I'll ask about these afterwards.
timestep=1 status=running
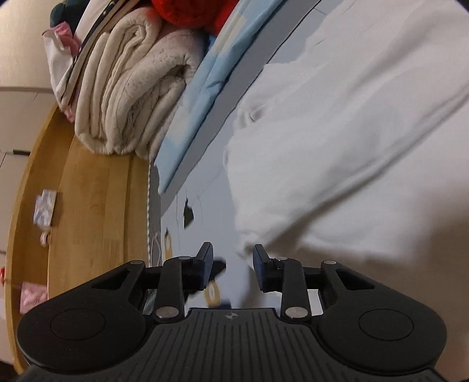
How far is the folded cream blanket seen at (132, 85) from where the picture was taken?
52.3 centimetres
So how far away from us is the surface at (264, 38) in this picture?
27.6 centimetres
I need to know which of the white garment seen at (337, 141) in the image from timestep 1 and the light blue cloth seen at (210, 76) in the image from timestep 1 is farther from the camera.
the light blue cloth
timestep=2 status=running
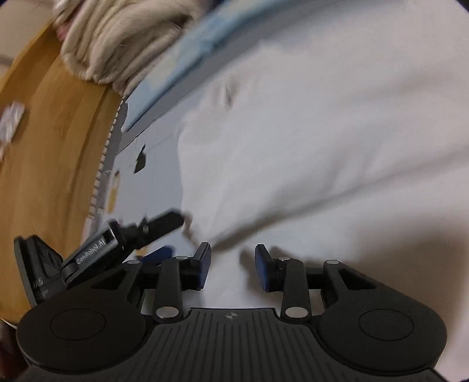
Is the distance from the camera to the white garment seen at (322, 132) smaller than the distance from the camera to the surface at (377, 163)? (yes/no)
no
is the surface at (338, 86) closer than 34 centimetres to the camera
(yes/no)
yes
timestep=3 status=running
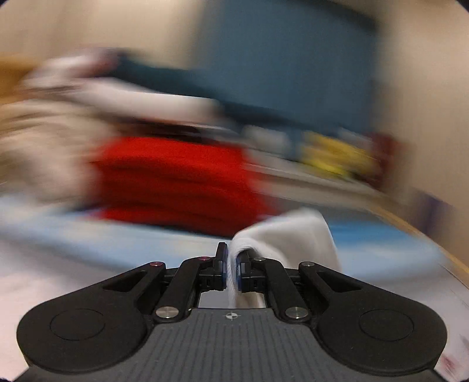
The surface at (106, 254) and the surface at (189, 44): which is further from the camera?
the surface at (189, 44)
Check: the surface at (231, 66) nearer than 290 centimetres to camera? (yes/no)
yes
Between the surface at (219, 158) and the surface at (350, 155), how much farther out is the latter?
55.5 centimetres
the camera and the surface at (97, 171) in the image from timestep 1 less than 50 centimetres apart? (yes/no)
no
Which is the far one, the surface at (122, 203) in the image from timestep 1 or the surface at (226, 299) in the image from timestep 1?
the surface at (122, 203) in the image from timestep 1
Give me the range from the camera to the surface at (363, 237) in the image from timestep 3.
65.4 centimetres
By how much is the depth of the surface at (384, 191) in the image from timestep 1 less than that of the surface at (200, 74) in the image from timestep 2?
22.9 centimetres
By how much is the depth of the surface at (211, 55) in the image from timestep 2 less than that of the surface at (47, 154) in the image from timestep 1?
36.3 centimetres
